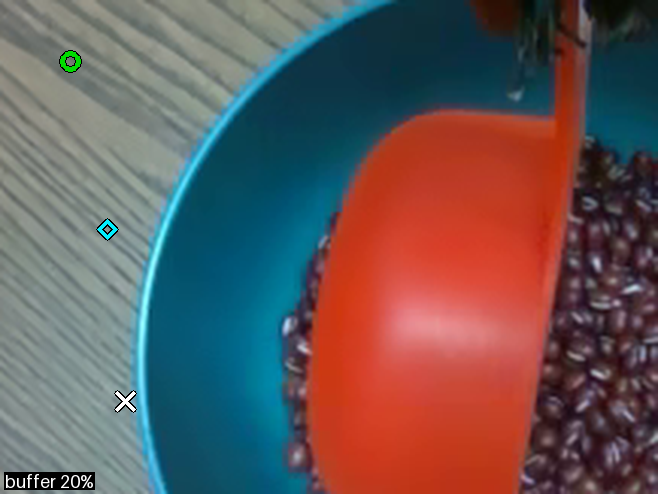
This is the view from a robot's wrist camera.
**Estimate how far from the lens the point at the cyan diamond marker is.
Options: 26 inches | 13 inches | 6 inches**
13 inches

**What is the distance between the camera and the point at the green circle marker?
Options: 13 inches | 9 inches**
13 inches

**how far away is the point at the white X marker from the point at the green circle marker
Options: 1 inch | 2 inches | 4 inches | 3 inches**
4 inches

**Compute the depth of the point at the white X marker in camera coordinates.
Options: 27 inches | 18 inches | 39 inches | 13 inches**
13 inches

